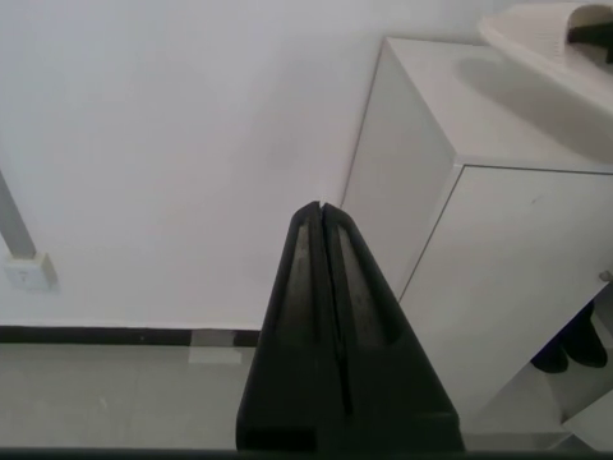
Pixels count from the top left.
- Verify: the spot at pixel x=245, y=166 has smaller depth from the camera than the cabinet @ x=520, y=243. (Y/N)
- N
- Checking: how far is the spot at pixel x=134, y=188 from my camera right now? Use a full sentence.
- The depth of the spot at pixel x=134, y=188 is 64.9cm.
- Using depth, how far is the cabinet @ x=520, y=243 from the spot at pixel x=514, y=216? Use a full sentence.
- The distance of the cabinet @ x=520, y=243 from the spot at pixel x=514, y=216 is about 3.7cm.
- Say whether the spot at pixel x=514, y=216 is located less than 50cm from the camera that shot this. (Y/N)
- Y
